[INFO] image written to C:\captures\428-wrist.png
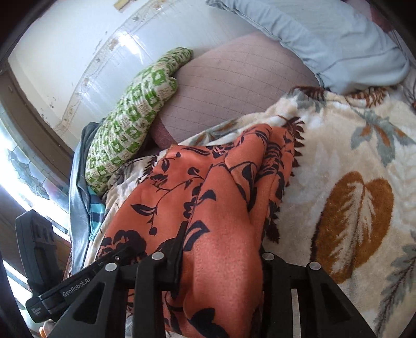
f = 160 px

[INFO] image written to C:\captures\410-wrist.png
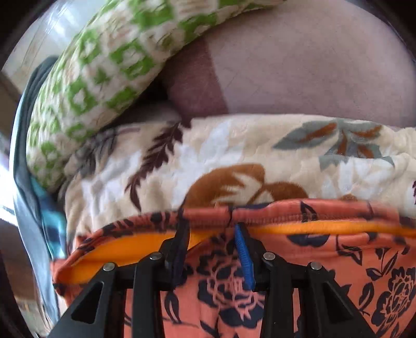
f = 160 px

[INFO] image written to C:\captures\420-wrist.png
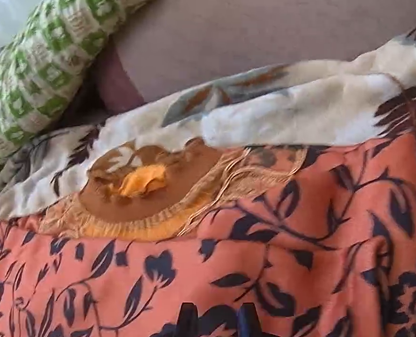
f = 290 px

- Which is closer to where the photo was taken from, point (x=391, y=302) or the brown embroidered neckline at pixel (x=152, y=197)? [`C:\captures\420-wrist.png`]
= point (x=391, y=302)
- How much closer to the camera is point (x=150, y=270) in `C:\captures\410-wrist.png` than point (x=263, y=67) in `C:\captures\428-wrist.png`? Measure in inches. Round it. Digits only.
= 9
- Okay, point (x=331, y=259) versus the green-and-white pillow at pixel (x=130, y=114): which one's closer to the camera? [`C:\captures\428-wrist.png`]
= point (x=331, y=259)
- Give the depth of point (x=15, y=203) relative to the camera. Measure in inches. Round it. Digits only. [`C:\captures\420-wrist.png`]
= 16
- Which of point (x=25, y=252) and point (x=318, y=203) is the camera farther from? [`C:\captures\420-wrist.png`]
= point (x=25, y=252)
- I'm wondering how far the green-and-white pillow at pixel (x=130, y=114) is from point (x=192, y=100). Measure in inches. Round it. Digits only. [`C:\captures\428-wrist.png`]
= 7
